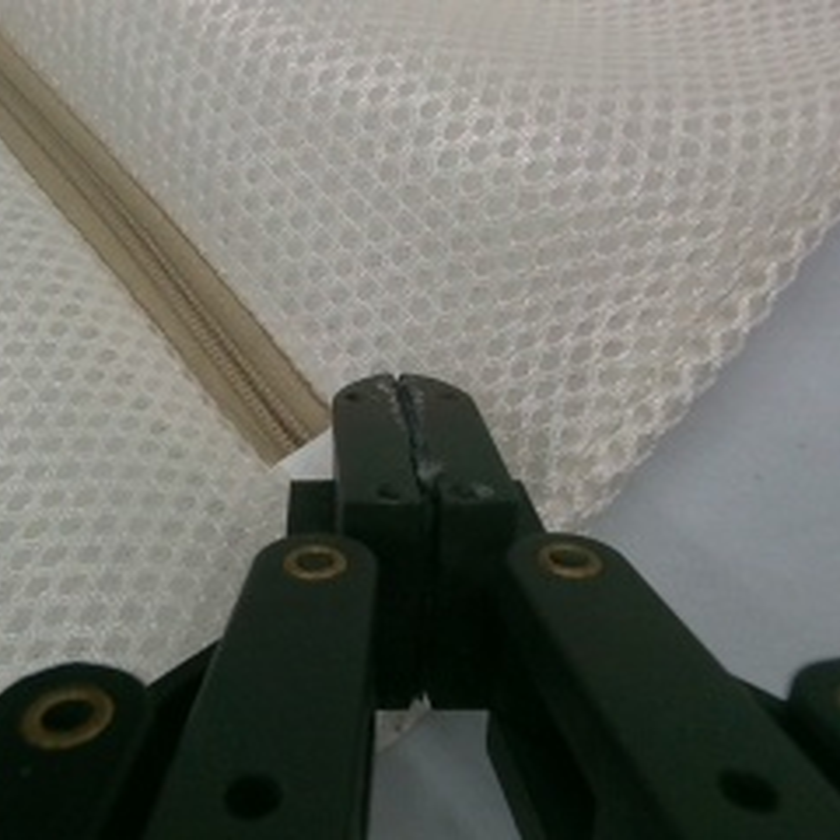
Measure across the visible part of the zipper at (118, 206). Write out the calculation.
Real size: about 1.2 cm
Opposite edges: (84, 236), (140, 189)
Size in pixels = sqrt((140 - 84)^2 + (236 - 189)^2) = 73 px
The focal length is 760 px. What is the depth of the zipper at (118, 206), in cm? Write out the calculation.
Depth = focal length * real size / size in pixels = 760 * 1.2 / 73 = 12.5 cm
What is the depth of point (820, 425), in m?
0.107
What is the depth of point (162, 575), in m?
0.088
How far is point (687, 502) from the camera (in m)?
0.103
